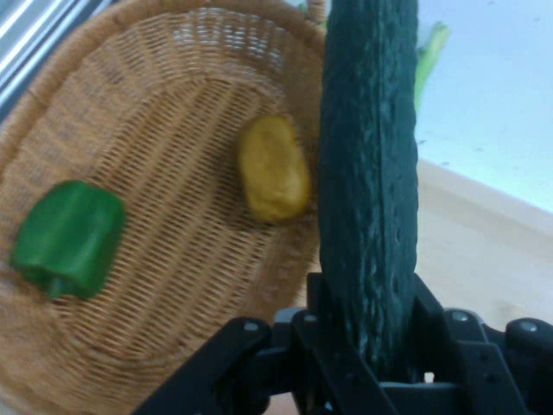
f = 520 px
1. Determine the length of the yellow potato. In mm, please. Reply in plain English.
Probably 86 mm.
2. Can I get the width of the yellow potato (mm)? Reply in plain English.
52 mm wide.
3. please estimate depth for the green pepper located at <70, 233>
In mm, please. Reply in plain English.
I'd estimate 368 mm.
